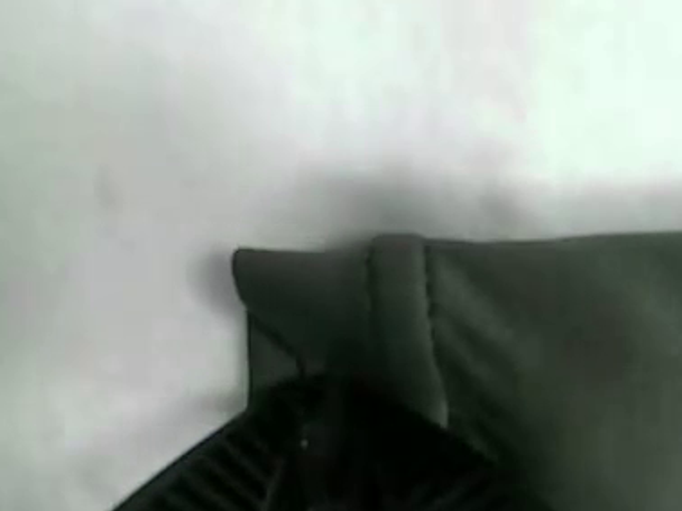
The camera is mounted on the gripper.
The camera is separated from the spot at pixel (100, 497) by 15.1 centimeters.
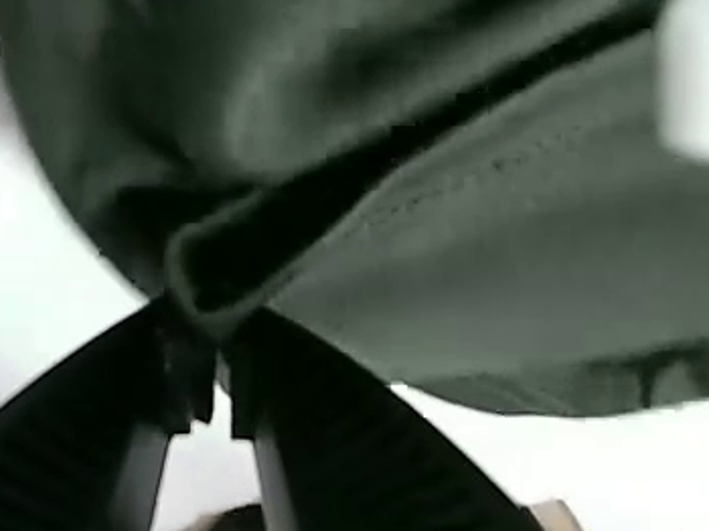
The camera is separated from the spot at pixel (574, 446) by 20.3 centimeters.
